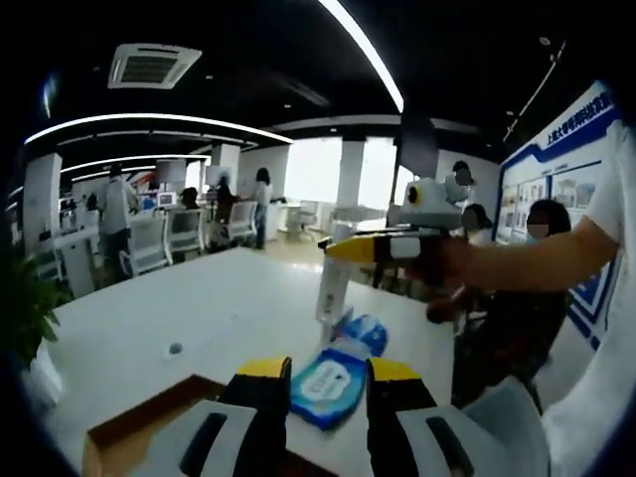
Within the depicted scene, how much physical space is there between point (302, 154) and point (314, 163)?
17.39 inches

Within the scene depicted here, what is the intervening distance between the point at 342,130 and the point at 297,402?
5151 mm

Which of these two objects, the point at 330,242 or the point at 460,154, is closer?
the point at 330,242

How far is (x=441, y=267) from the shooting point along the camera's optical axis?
0.251 metres

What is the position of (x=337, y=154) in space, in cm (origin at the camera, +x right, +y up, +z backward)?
(20.5, 250.7, -449.3)

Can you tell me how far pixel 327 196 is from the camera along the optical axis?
15.733 ft

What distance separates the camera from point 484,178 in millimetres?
3143

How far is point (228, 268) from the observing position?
0.898 metres

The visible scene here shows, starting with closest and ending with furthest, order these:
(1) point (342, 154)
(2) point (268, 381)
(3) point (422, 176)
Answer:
(2) point (268, 381), (3) point (422, 176), (1) point (342, 154)

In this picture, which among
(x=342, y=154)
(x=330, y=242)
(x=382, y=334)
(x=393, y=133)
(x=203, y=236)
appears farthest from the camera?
(x=342, y=154)

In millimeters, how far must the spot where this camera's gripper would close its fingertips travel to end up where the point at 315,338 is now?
437

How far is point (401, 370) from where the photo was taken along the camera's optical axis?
0.285ft

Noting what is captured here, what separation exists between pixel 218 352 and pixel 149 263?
6.097 ft

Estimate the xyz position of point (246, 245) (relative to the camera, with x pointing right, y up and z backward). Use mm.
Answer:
(-1394, 261, -3400)

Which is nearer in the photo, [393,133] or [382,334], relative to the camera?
[382,334]

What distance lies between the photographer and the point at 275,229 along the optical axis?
439.1 cm

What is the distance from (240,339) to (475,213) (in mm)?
1716

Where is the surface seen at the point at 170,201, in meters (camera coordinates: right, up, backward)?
(-2.357, 0.896, -2.389)

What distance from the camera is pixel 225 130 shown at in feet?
13.826

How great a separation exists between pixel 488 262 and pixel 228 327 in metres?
0.604

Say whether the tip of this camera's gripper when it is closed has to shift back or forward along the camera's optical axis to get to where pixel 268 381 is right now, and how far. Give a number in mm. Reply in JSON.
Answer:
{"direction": "back", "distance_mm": 47}

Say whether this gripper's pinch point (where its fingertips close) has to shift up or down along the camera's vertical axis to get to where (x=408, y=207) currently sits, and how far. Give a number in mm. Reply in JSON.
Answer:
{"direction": "up", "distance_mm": 122}

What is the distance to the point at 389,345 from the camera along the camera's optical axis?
523mm

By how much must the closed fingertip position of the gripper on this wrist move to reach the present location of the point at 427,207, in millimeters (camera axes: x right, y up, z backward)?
(122, 116, -104)

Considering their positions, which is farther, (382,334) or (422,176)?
(422,176)

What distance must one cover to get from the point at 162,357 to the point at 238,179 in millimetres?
6282

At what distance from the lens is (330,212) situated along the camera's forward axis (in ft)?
15.833
